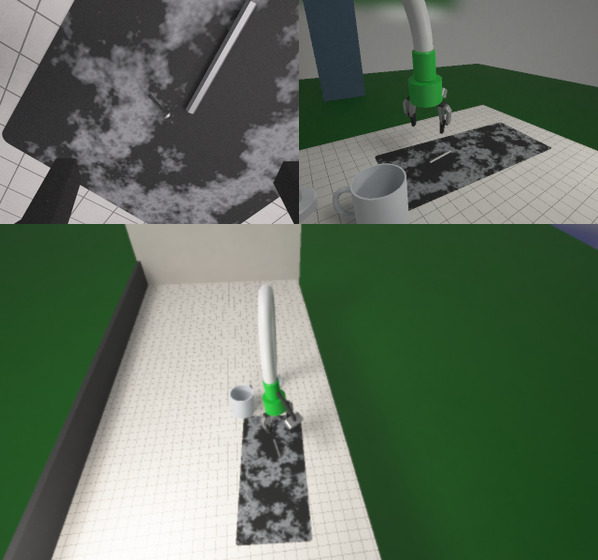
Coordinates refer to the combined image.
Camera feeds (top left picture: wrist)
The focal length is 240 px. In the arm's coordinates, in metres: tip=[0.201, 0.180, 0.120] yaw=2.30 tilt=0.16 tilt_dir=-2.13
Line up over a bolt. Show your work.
Bolt: pixel (159, 106)
Going straight down, the gripper lands at: (172, 87)
Error right in the picture ≈ -0.010 m
Error up in the picture ≈ -0.014 m
Picture right, in the arm's axes = (cos(yaw), sin(yaw)) = (cos(2.30), sin(2.30)) = (-0.666, 0.746)
Picture up, in the arm's axes = (-sin(yaw), cos(yaw)) = (-0.746, -0.666)
Move = error right × picture right + error up × picture up = -0.010 × (-0.666, 0.746) + (-0.014) × (-0.746, -0.666) = (0.017, 0.002) m
Goal = tip + move = (0.201, 0.180) + (0.017, 0.002) = (0.218, 0.182) m
Length of the move = √(0.017² + 0.002²) = 0.017 m
Lined up before the move (within 0.02 m)? 0.017 < 0.02, so yes
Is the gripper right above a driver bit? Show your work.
Driver bit: pixel (222, 55)
Going straight down, the gripper lands at: (172, 87)
Error right in the picture ≈ 0.030 m
Error up in the picture ≈ 0.025 m
Picture right, in the arm's axes = (cos(yaw), sin(yaw)) = (cos(2.30), sin(2.30)) = (-0.666, 0.746)
Picture up, in the arm's axes = (-sin(yaw), cos(yaw)) = (-0.746, -0.666)
Move = error right × picture right + error up × picture up = 0.030 × (-0.666, 0.746) + 0.025 × (-0.746, -0.666) = (-0.039, 0.006) m
Goal = tip + move = (0.201, 0.180) + (-0.039, 0.006) = (0.162, 0.186) m
Length of the move = √((-0.039)² + 0.006²) = 0.039 m
Lined up (within 0.02 m)? 0.039 ≥ 0.02, so no
